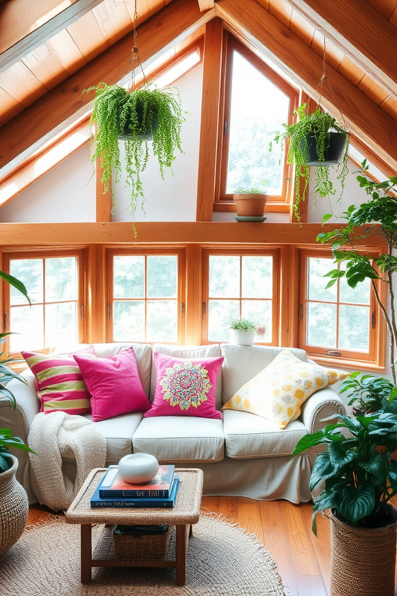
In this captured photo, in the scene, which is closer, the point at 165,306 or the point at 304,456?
the point at 304,456

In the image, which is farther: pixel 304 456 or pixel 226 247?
pixel 226 247

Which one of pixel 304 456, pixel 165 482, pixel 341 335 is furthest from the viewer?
pixel 341 335

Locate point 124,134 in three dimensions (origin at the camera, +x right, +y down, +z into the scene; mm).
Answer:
(-343, -763, 2993)

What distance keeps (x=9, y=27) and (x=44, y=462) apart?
7.59ft

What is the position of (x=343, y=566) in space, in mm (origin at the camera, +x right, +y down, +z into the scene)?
(637, 1178, 2795)

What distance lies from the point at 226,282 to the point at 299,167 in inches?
56.0

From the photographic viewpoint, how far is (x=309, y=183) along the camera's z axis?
429 cm

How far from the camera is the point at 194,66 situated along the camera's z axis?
4.33m

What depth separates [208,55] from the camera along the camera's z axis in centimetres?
420

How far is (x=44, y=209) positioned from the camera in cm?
443

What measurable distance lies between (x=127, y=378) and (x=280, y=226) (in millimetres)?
1402

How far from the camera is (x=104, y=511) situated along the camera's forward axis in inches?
111

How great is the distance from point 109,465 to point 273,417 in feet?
3.35

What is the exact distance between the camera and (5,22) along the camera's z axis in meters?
2.25

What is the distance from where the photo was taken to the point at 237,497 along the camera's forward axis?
3.90 meters

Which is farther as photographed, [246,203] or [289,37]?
[246,203]

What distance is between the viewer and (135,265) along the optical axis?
4.77 meters

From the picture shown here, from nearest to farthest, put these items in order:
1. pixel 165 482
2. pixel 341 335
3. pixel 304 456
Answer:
1. pixel 165 482
2. pixel 304 456
3. pixel 341 335

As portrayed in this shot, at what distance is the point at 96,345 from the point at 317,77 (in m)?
2.29

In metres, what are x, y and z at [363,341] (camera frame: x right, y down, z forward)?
(1.17, 0.30, 4.50)

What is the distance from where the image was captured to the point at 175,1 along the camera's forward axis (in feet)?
11.5

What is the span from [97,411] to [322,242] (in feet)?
5.69
